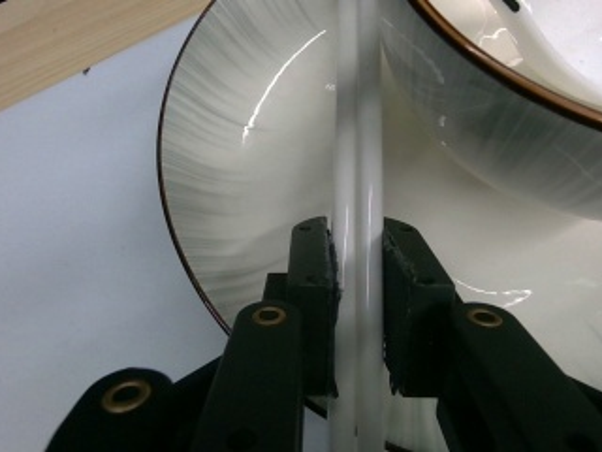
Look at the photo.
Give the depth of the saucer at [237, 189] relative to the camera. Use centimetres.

roughly 12.9cm

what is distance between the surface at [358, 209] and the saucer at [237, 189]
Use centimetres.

roughly 4.9cm

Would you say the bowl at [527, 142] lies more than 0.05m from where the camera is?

yes

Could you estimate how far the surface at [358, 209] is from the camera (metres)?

roughly 0.093m

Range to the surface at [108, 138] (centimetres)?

roughly 15.9cm

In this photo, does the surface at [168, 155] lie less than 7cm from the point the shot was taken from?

no

